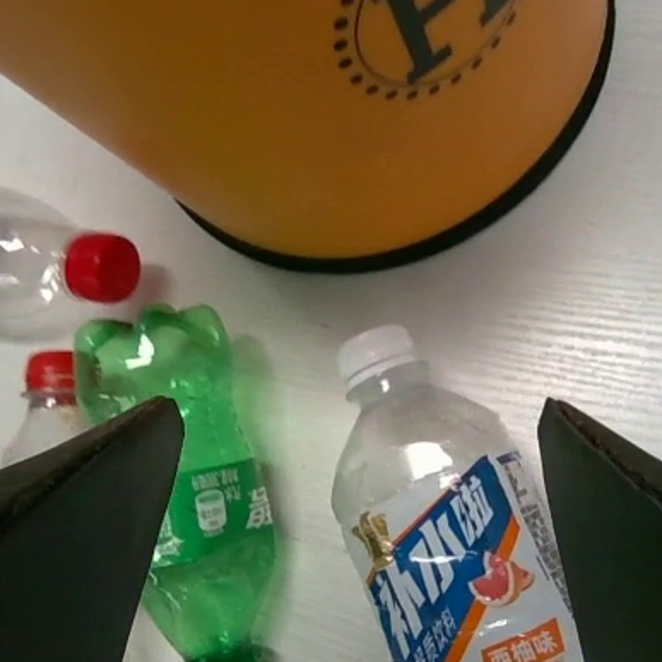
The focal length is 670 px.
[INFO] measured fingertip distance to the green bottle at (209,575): 13.3 cm.
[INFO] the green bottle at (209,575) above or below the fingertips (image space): Below.
